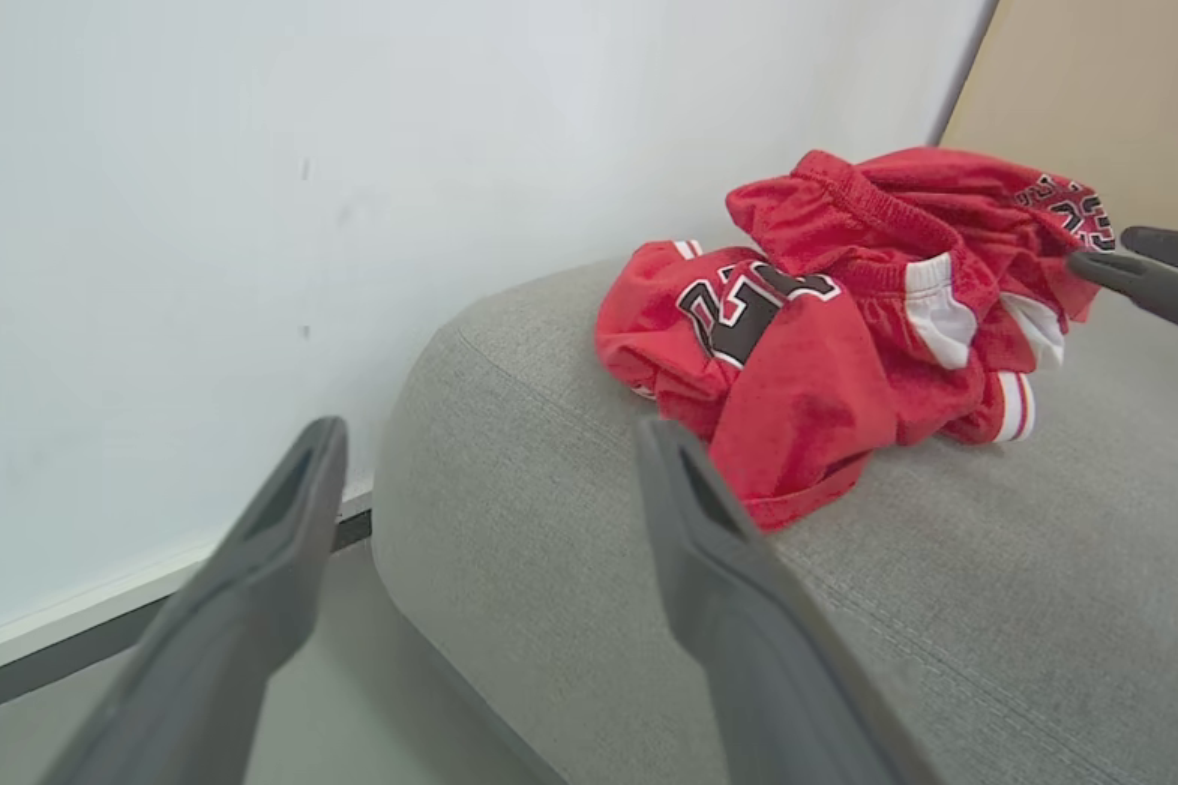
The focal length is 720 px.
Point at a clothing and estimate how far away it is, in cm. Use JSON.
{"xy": [910, 299], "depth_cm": 34.4}
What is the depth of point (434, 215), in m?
0.601
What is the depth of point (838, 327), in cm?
32.8
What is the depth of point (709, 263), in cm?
38.0
